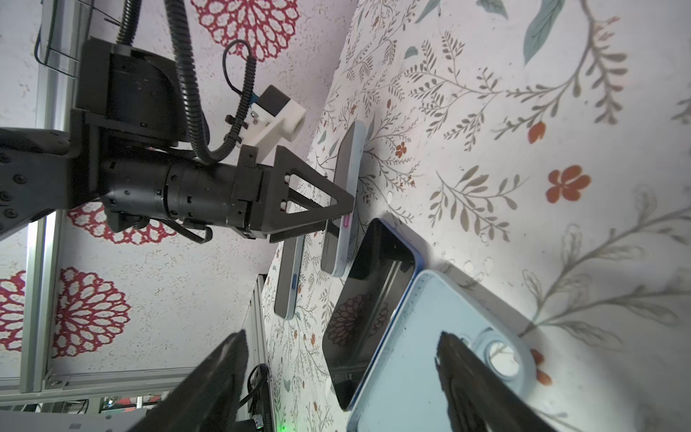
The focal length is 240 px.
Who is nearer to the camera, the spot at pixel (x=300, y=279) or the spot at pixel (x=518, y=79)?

spot at pixel (x=518, y=79)

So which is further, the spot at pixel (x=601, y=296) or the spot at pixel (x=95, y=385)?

spot at pixel (x=95, y=385)

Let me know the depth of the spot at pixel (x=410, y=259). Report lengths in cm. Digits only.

17.3

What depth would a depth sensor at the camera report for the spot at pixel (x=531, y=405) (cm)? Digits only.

10.5

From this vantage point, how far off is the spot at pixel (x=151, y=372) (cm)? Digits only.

57.5

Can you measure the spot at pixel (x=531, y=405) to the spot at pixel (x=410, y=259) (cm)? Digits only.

9.0

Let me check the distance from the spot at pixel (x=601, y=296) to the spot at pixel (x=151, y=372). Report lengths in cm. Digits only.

80.9

